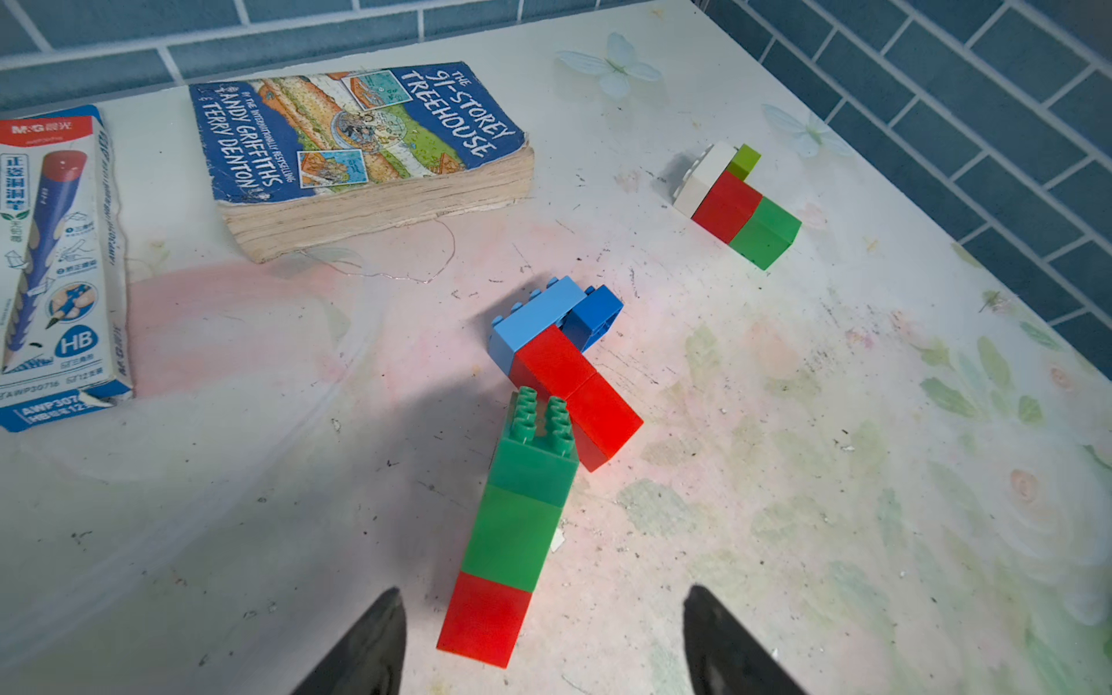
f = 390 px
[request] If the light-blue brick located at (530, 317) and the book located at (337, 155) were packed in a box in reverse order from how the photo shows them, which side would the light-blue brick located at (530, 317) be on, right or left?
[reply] left
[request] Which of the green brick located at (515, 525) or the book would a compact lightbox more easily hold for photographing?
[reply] the green brick
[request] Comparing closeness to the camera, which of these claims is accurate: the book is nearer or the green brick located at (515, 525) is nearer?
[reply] the green brick is nearer
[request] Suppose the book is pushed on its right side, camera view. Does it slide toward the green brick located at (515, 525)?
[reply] no
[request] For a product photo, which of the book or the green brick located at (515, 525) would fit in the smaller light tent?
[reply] the green brick
